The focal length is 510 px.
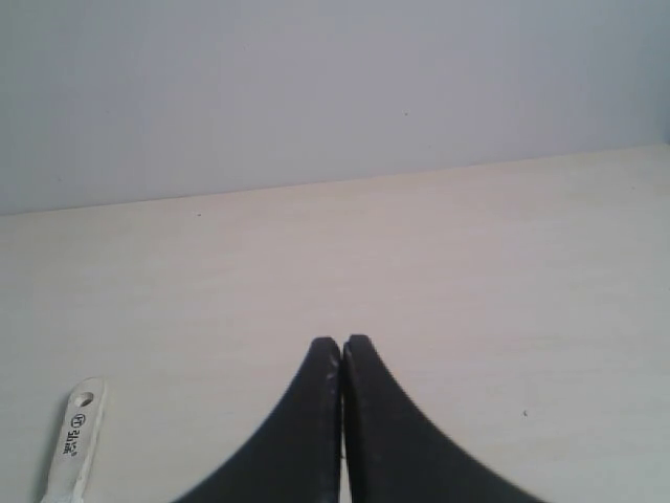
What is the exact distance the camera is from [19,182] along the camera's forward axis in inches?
26.76

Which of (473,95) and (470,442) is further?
(473,95)

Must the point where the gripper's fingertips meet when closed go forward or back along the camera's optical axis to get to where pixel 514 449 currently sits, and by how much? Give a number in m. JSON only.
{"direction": "forward", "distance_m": 0.200}

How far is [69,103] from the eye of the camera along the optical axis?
625 millimetres

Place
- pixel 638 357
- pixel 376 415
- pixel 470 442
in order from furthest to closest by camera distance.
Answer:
pixel 638 357, pixel 470 442, pixel 376 415

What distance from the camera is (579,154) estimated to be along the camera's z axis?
68.3 centimetres

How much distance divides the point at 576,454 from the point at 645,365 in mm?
101

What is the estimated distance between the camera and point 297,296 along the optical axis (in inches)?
18.77

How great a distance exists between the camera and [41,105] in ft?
2.05

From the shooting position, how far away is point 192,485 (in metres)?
0.32

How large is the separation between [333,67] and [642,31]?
13.91 inches

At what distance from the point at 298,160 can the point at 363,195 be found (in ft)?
0.32

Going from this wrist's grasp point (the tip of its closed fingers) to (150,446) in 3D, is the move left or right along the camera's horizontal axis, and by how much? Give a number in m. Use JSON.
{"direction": "left", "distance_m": 0.123}

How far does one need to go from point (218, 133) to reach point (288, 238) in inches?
7.01

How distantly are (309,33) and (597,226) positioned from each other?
0.37 m

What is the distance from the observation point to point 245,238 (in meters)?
0.58

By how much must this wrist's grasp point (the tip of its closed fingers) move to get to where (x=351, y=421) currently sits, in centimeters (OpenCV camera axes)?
(0.2, 0.1, -2.5)

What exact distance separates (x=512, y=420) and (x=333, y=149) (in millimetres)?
414

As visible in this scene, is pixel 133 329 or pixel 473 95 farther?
pixel 473 95

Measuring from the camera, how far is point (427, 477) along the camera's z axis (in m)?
0.07

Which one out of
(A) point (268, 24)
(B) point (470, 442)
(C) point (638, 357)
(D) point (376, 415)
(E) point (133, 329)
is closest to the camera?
(D) point (376, 415)

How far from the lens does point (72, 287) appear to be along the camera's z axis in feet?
1.73

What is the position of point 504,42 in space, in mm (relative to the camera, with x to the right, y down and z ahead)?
(195, -217, 594)

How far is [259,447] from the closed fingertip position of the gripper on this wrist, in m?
0.05

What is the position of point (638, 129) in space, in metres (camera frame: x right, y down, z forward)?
(0.389, -0.131, 0.665)

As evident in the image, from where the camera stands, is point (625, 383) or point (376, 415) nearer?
point (376, 415)

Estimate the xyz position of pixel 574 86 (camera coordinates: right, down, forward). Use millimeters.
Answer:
(290, -176, 627)
